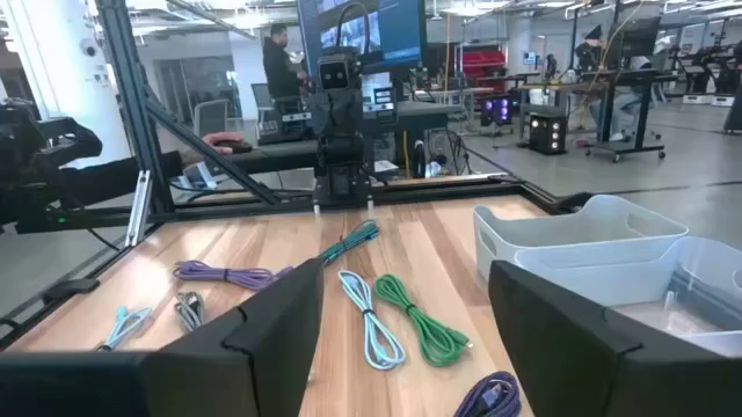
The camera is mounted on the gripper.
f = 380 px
Input: In the direction the gripper is pointing, how far off is the white bin at [676, 291], in centimeters? Format: JSON
Output: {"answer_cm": 23.5}
Input: how far left-right is the white bin at [676, 291] relative to the hand
Give it in centimeters. Format: JSON Positive means right.
Output: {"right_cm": 30.0}
